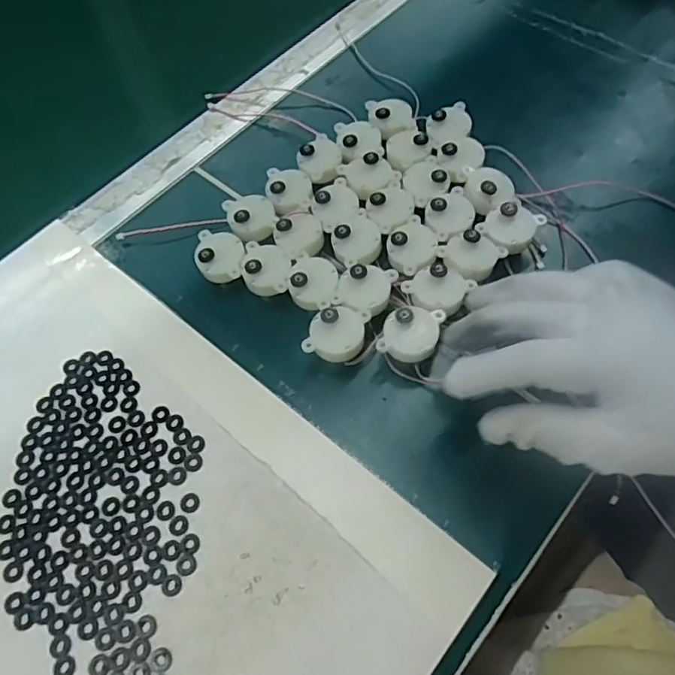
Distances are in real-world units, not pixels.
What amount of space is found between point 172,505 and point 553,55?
1.484 ft

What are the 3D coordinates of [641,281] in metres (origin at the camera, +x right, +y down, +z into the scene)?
(0.144, -0.027, 0.263)

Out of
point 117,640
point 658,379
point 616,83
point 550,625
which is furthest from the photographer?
point 616,83

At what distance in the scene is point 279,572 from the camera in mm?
290

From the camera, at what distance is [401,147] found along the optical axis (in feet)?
1.279

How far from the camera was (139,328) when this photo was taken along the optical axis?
364mm

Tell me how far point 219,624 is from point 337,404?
0.432ft

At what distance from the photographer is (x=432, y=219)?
0.362m

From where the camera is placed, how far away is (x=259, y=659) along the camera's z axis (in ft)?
0.885

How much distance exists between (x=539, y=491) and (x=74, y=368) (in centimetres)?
28.9

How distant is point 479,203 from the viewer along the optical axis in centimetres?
36.5

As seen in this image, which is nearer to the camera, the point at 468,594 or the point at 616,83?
the point at 468,594

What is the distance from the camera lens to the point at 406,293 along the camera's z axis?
338 millimetres

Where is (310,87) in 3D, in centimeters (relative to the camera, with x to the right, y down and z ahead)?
(-2.2, -21.0, 46.5)

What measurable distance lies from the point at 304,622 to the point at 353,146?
303mm

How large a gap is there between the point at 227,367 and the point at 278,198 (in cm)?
12.1

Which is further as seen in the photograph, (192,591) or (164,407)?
(164,407)

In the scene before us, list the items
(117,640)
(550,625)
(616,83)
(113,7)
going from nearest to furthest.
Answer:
(117,640), (550,625), (616,83), (113,7)

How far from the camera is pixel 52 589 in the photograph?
0.955 ft

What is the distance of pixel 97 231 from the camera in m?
0.407

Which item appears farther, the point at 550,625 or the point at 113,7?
the point at 113,7

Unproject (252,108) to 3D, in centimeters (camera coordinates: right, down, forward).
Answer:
(-7.1, -18.9, 45.8)

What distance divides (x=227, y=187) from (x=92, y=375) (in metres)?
0.170
